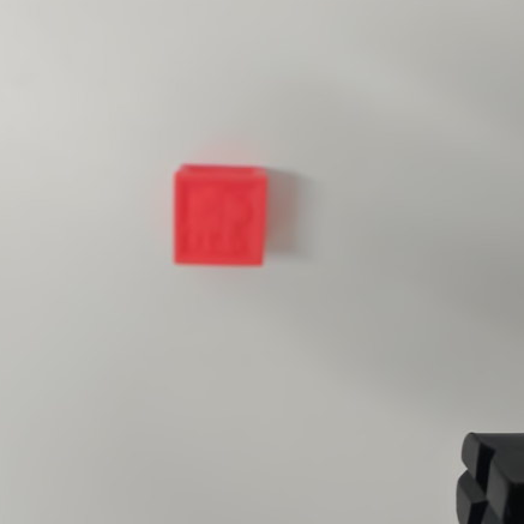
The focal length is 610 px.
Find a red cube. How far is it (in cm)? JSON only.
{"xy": [220, 200], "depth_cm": 35.2}
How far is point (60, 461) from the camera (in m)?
0.455
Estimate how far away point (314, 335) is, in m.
0.428
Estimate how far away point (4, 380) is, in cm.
43.7
